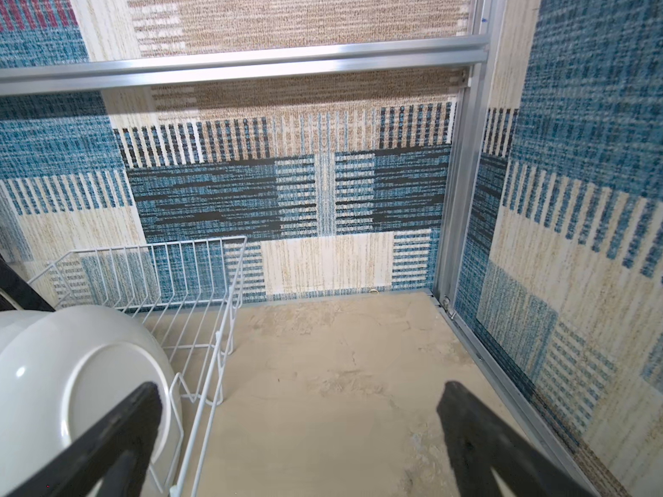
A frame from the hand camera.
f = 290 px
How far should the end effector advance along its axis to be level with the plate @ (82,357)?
4.5 in
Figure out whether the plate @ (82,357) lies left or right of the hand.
left
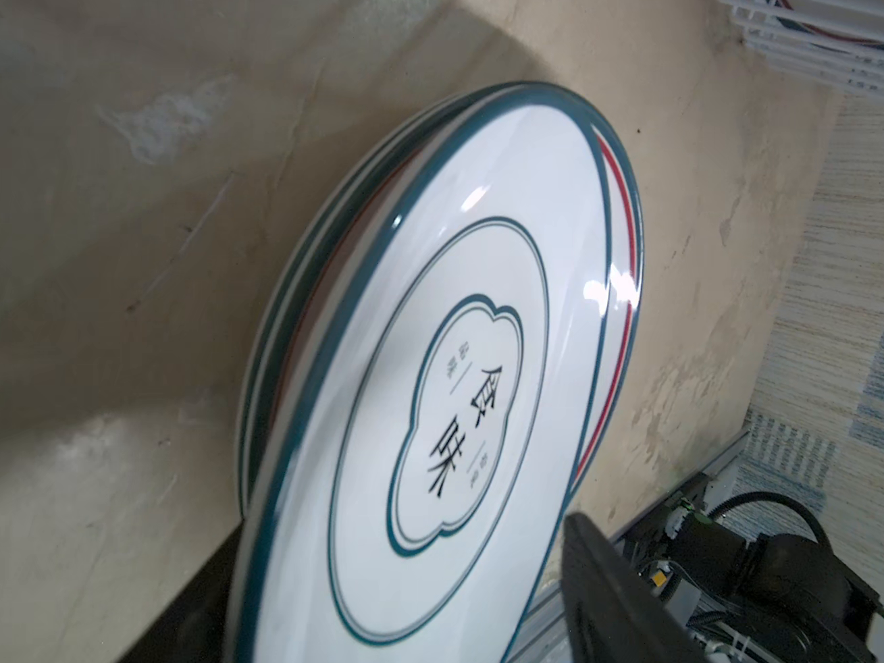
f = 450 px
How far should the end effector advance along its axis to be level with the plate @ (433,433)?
2.3 in
